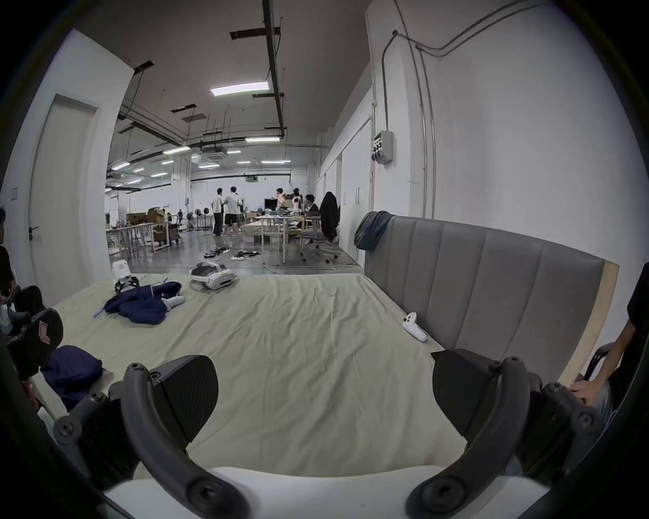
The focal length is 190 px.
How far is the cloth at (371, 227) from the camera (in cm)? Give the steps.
Actual size ≈ 23.0 cm
Opposite edges: (360, 249), (380, 211)
Size in the image = sqrt((380 - 360)^2 + (249 - 211)^2) = 43 px
Depth = focal length * actual size / size in the image = 190 * 23.0 / 43 = 101.6 cm
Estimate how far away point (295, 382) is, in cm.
39.2
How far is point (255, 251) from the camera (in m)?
3.928
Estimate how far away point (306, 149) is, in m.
5.743
